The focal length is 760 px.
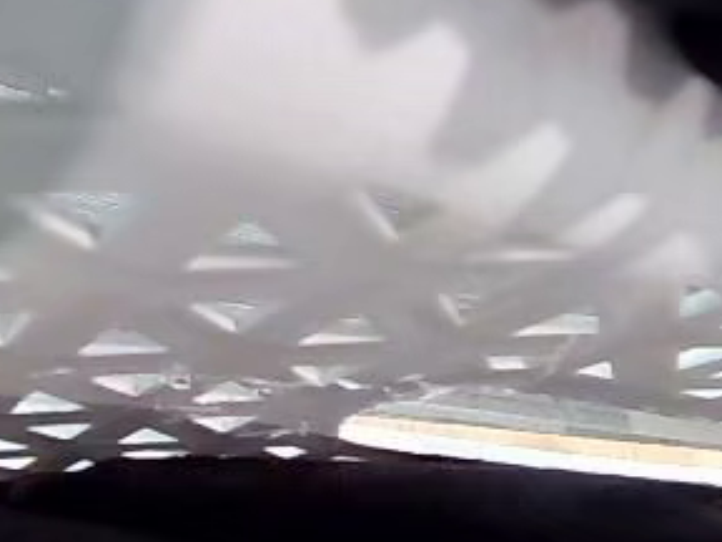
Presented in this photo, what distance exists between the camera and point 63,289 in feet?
0.235

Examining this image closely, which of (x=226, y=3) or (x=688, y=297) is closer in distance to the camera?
(x=226, y=3)

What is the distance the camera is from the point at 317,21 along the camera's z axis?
6.2cm

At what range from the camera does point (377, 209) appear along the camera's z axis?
0.063 m

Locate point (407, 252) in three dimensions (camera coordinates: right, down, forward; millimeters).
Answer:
(4, -2, 68)

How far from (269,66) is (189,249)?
0.068 ft

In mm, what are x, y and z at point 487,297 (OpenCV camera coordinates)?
(13, 2, 79)

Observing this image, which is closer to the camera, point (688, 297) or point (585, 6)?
point (585, 6)

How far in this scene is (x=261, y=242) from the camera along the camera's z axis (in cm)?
7.3

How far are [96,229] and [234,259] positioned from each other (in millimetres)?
13

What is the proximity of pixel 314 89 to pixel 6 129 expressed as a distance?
1.02 inches

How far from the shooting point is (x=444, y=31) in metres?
0.050

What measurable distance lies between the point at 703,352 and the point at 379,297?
0.155 ft

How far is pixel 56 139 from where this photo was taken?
0.196 feet

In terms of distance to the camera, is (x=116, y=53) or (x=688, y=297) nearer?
(x=116, y=53)

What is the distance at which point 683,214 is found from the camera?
0.075 m

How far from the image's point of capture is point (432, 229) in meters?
0.065

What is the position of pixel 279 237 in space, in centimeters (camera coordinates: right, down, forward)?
(-0.8, -0.3, 7.2)

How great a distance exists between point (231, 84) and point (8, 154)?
1.9cm

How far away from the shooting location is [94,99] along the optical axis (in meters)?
0.058

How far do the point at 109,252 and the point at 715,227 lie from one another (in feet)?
0.197
